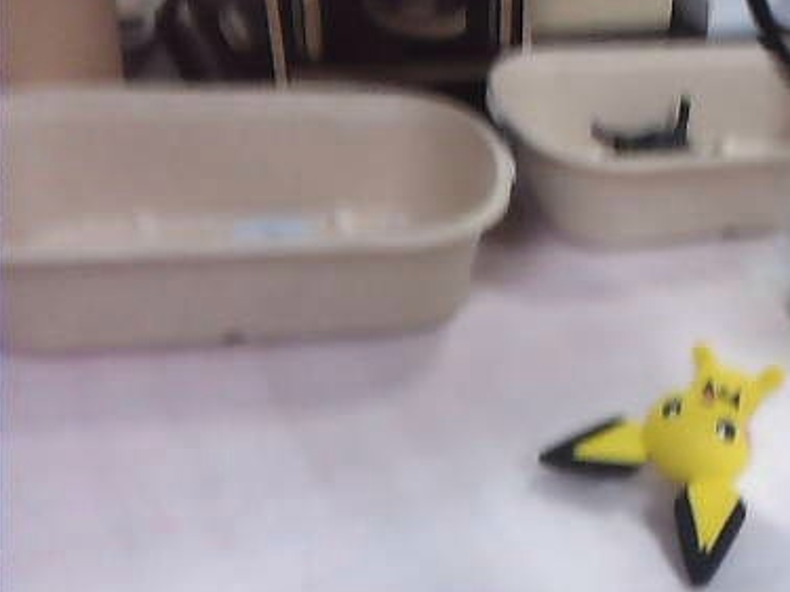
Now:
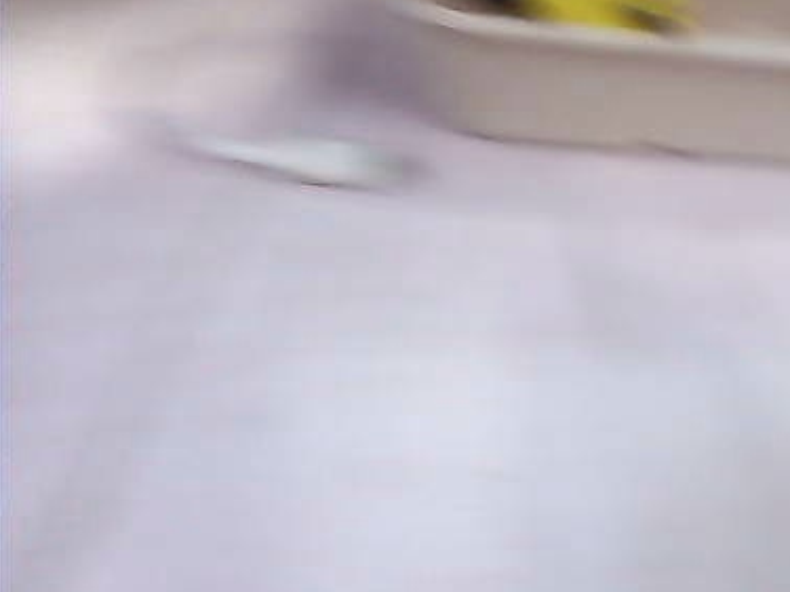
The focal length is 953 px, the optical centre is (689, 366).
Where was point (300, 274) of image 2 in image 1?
out of view
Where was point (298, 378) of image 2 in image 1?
out of view
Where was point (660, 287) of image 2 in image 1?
[242, 470]
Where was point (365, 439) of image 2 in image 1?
out of view
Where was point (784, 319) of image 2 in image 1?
[368, 474]
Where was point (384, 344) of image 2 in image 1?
out of view
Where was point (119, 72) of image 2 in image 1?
out of view
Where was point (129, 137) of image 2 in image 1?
out of view
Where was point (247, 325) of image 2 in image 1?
out of view
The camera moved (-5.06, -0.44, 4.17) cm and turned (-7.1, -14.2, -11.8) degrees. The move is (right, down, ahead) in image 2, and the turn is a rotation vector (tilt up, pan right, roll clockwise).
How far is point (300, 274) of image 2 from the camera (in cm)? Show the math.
Same point in image 1: out of view, so can't triangulate
Estimated depth ≈ 25.5 cm
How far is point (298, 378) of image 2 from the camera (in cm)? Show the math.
Same point in image 1: out of view, so can't triangulate
Estimated depth ≈ 23.1 cm
